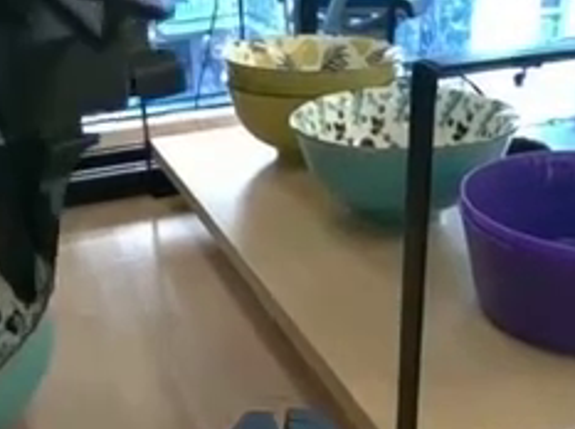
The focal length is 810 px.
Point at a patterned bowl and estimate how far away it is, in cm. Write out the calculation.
Position in the image: (289, 72)
Edge pixels: (228, 66), (396, 66)
Size in the image = 396 - 228 = 168 px
Real size ≈ 10.4 cm
Distance from the camera = focal length × real size / size in the image = 810 × 10.4 / 168 = 50.1 cm
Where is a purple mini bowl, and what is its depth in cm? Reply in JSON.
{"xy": [558, 252], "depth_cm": 29.4}
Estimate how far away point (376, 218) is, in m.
0.43
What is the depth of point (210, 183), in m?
0.51
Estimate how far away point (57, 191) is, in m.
0.35
